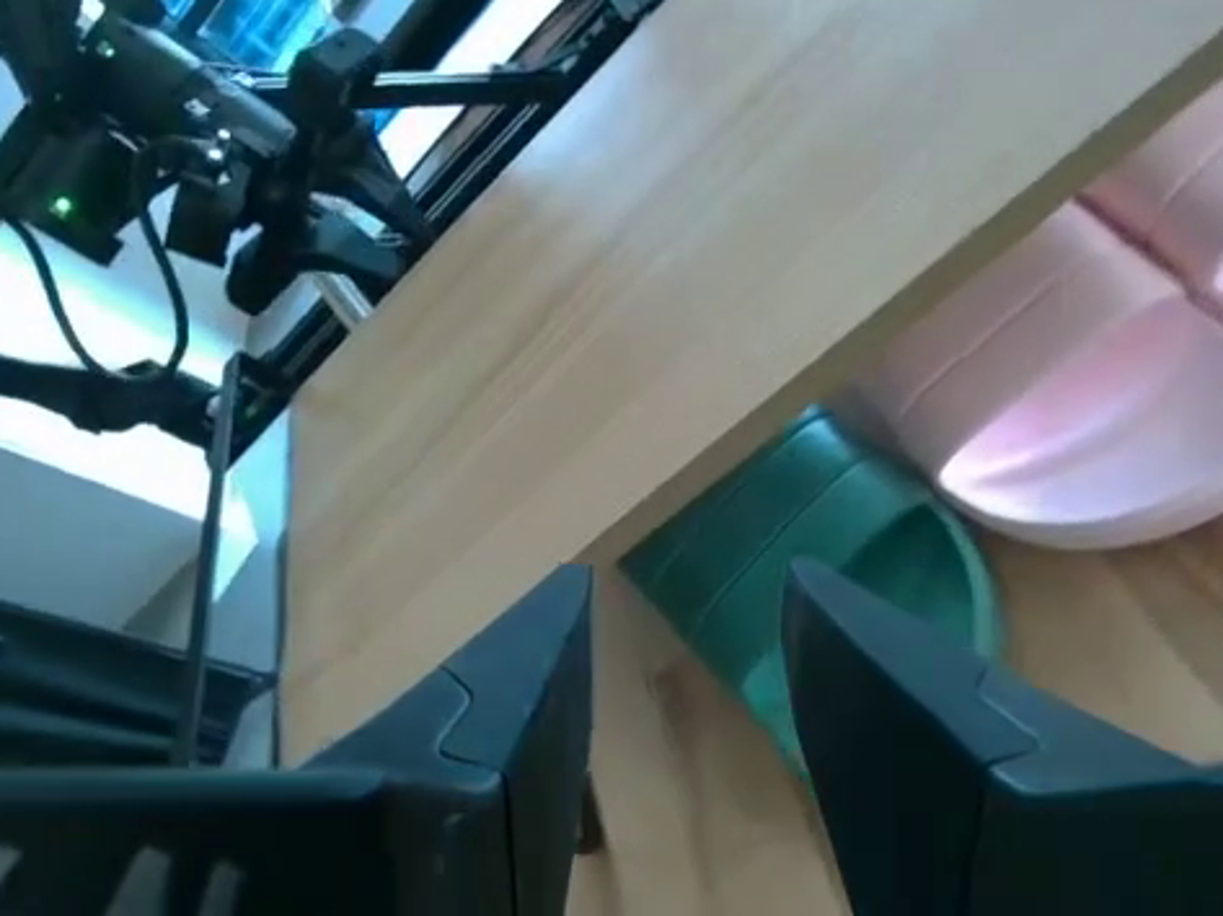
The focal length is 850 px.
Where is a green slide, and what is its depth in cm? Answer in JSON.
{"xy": [818, 500], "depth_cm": 29.2}
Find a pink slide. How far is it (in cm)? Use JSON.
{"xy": [1095, 415], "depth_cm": 26.7}
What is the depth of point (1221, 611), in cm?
24.3
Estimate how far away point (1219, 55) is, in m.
0.16
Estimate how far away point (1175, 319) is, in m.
0.25
